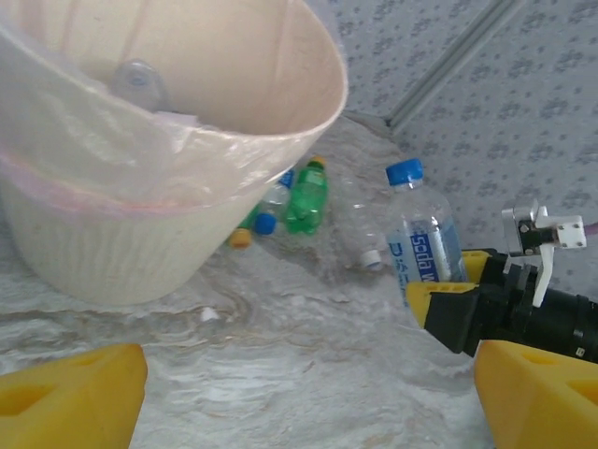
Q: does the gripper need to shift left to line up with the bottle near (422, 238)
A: No.
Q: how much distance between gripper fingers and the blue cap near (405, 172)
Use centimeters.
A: 27.4 cm.
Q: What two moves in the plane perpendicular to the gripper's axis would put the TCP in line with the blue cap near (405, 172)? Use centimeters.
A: Right: 9.0 cm / down: 3.0 cm.
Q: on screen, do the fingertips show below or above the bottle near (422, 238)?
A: Below.
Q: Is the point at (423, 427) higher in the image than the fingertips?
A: No.
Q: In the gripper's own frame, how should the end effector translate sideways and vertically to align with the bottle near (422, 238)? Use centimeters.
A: Right: 10.4 cm / down: 8.3 cm.
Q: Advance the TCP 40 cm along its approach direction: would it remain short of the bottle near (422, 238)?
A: No.
